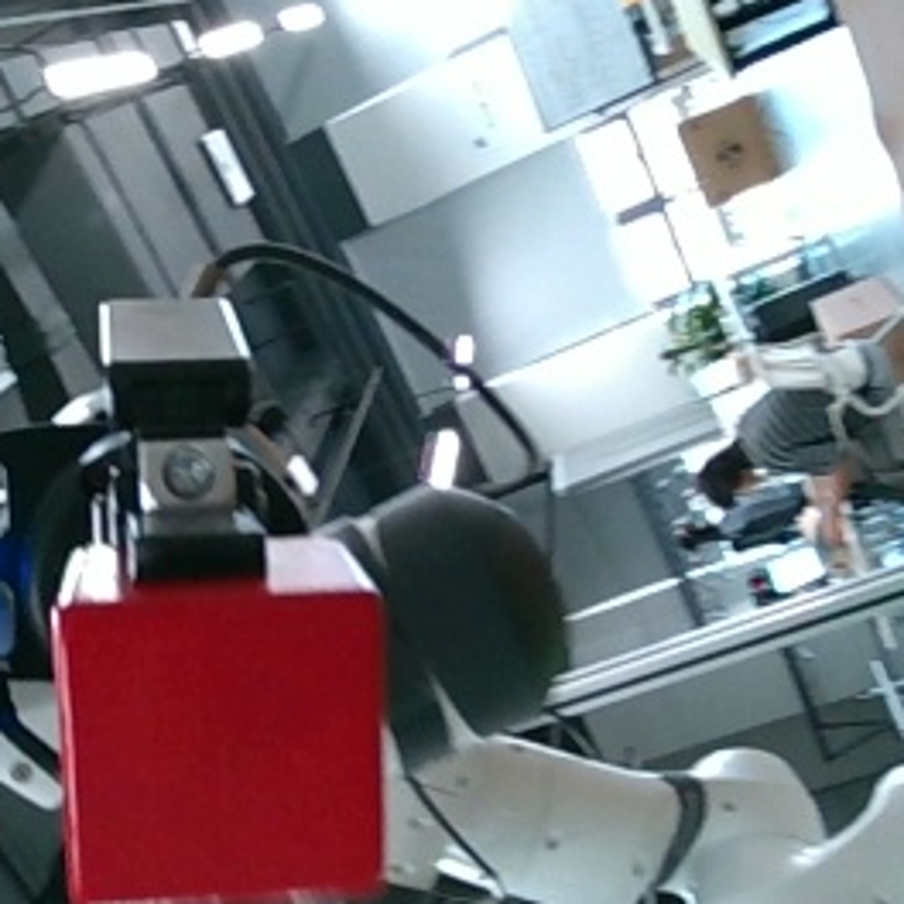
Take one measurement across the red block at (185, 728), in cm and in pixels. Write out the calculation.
Physical span ≈ 4.7 cm
Edges: (63, 735), (381, 718)
Span in pixels = √((381 - 63)² + (735 - 718)²) = 318 px
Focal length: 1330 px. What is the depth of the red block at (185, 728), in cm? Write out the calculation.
Depth = focal length × physical span / span in pixels = 1330 × 4.7 / 318 = 19.7 cm
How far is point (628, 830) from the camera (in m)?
0.89
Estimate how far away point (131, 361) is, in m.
0.26
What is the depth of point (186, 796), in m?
0.20
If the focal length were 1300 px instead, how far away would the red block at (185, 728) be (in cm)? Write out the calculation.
Depth = focal length × physical span / span in pixels = 1300 × 4.7 / 318 = 19.2 cm
